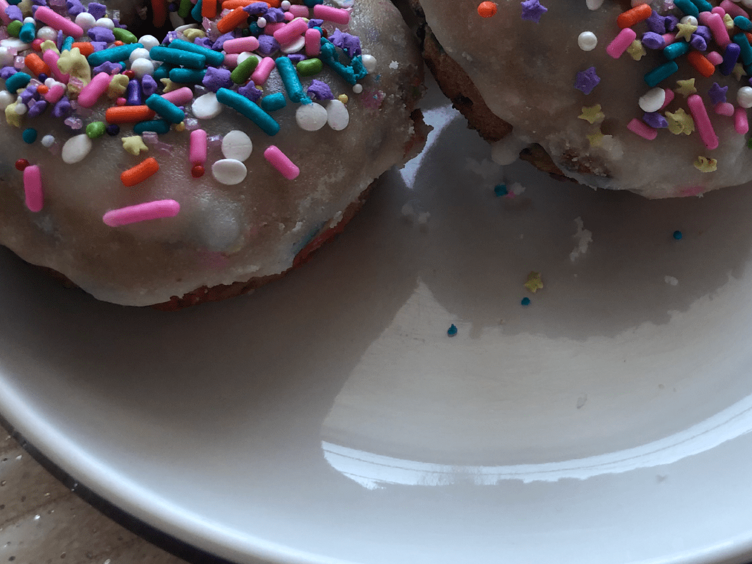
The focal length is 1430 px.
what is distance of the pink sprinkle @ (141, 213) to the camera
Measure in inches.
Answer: Roughly 8.1 inches.
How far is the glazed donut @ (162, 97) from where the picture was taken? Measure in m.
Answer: 0.211 meters or so.
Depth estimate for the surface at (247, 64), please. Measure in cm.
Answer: 21.4 centimeters or so.
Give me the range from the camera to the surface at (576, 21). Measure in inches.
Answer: 8.4 inches or so.
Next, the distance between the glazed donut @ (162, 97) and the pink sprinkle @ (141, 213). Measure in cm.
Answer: Estimated: 1.8 centimeters.
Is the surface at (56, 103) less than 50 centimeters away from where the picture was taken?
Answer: yes
